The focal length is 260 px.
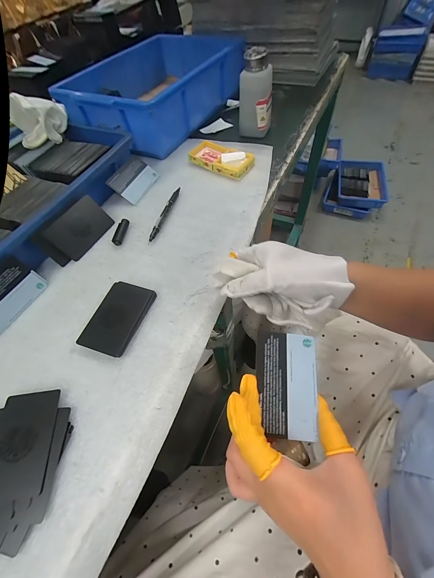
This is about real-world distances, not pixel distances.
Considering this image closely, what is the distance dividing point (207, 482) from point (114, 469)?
1.319ft

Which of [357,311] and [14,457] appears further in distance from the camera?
[357,311]

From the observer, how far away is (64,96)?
0.446 meters

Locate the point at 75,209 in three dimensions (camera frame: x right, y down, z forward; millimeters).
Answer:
(-197, -111, 356)

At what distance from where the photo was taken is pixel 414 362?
384 mm

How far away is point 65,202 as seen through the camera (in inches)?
13.71

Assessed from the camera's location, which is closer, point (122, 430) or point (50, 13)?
point (122, 430)

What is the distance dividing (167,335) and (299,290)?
0.151m

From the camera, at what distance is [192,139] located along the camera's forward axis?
51.2 cm

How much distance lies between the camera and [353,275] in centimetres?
26.3

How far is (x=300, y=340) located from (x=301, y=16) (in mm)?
643

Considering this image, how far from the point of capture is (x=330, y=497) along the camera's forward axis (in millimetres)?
158

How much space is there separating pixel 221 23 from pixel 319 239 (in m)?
1.010

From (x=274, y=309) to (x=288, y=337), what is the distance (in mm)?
35

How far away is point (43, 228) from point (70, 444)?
0.839ft

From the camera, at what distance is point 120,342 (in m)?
0.278

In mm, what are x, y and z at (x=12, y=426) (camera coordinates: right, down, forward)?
(-193, 130, 242)

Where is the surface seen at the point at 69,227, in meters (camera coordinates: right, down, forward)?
(-0.204, -0.085, 0.354)

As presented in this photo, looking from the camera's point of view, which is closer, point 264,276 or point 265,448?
point 265,448

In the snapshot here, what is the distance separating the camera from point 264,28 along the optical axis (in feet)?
1.769

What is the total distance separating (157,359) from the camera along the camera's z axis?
0.277 meters

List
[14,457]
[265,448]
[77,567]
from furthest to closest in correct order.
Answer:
[14,457] > [77,567] > [265,448]

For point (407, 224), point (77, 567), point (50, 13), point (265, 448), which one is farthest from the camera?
point (407, 224)
